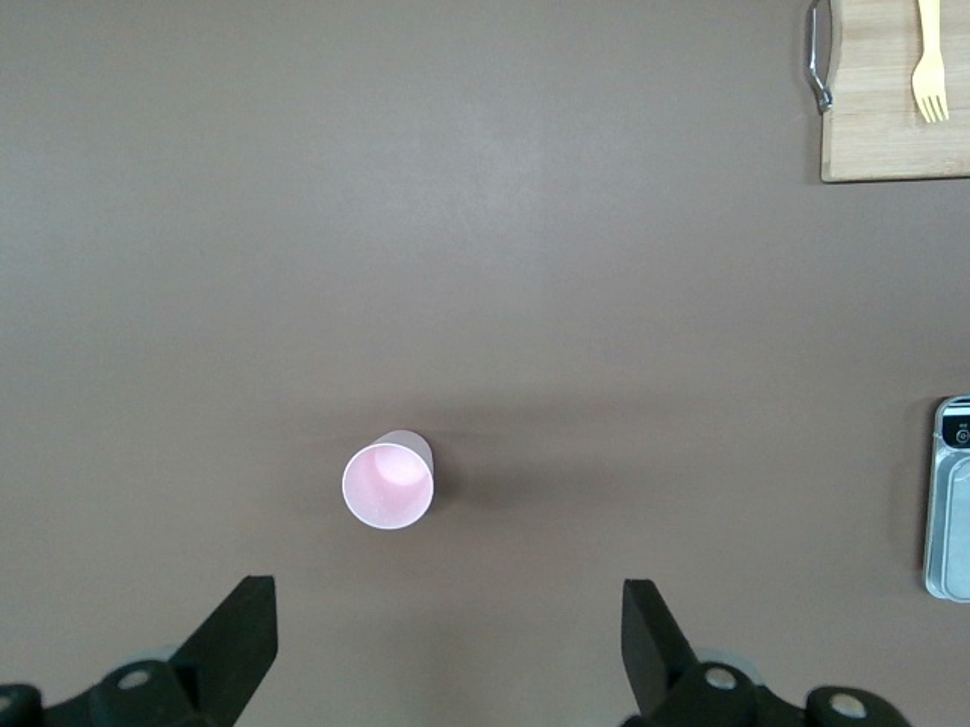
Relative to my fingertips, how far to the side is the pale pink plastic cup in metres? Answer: Left: 0.089 m.
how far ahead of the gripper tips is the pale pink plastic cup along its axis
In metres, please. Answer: ~0.403 m.
